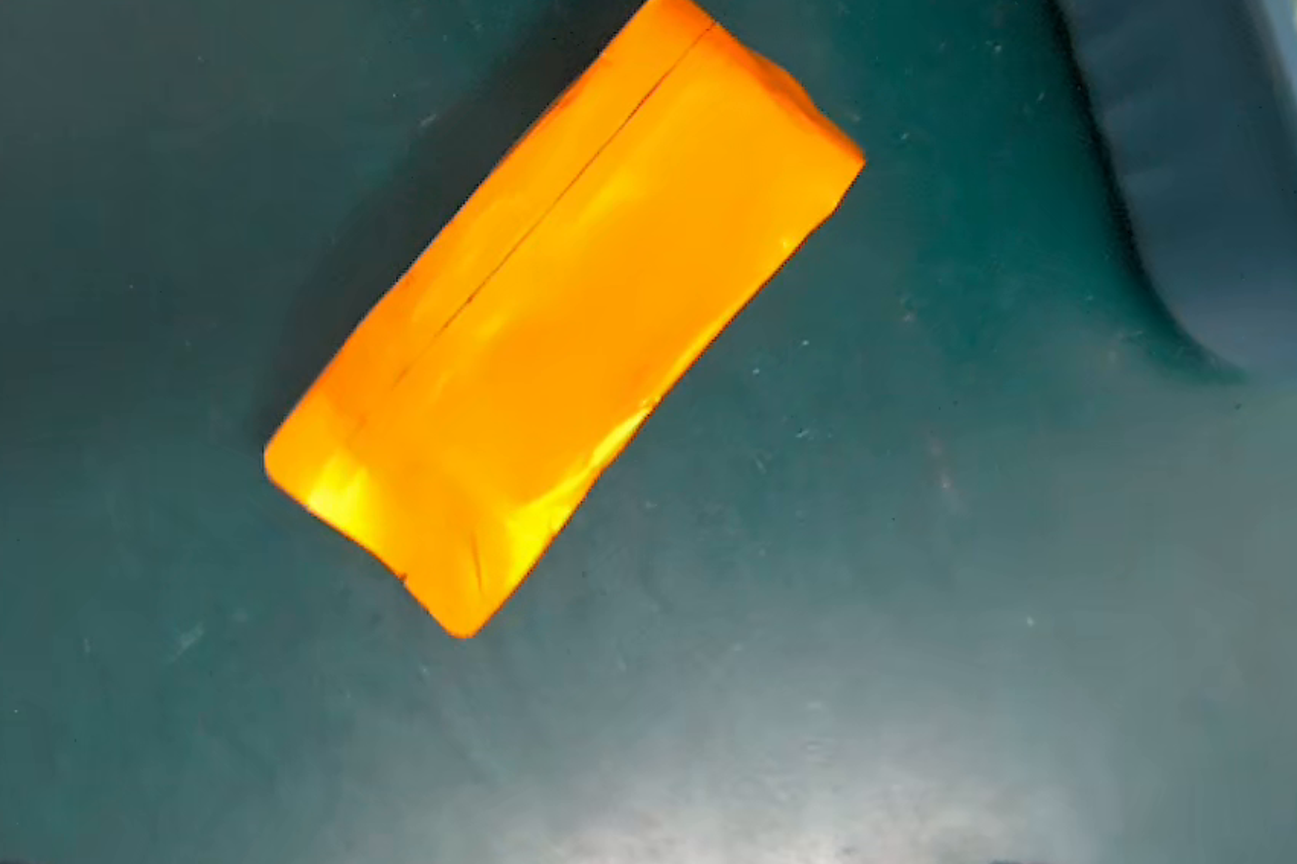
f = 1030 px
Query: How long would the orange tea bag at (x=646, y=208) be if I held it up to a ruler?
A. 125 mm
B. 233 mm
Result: A.
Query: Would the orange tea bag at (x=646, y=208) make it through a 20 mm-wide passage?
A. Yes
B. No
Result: B.
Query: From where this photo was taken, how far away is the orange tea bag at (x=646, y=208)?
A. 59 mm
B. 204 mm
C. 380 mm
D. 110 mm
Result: B.
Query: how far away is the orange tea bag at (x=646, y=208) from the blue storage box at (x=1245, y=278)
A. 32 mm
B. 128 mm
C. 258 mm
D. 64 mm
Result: B.
